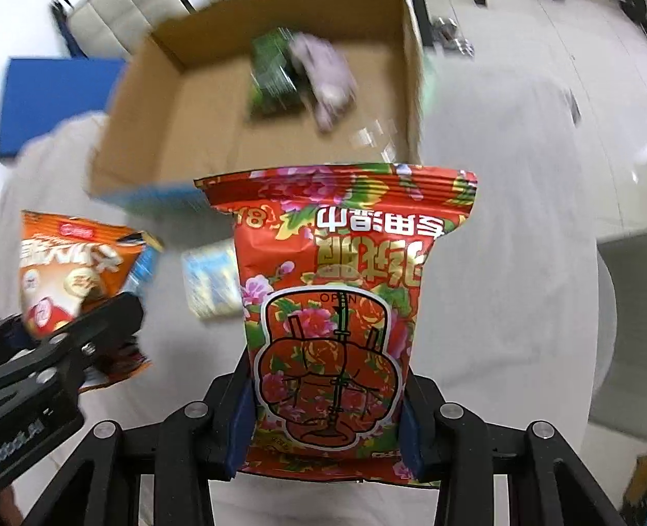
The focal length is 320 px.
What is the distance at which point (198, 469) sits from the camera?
0.060m

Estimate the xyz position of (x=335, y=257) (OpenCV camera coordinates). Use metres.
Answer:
(0.003, -0.001, 0.085)

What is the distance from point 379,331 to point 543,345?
27.2cm

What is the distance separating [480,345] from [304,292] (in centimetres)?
25.0

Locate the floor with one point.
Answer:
(557,51)

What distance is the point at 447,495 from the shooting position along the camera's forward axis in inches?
1.98

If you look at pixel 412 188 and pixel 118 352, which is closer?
pixel 412 188

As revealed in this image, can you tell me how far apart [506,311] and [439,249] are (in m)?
0.091

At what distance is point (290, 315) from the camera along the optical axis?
88mm

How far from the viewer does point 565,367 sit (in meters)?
0.246

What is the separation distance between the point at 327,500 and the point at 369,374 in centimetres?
29.4

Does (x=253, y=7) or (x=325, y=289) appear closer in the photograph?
(x=325, y=289)

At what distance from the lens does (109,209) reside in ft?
1.265

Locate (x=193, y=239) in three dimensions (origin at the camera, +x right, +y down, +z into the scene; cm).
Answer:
(-15.0, -2.7, 34.7)

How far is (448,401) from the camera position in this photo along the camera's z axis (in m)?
0.269

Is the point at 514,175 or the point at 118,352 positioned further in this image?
the point at 514,175

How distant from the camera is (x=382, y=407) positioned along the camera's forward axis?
3.49 inches

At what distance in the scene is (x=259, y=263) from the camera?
0.287 feet
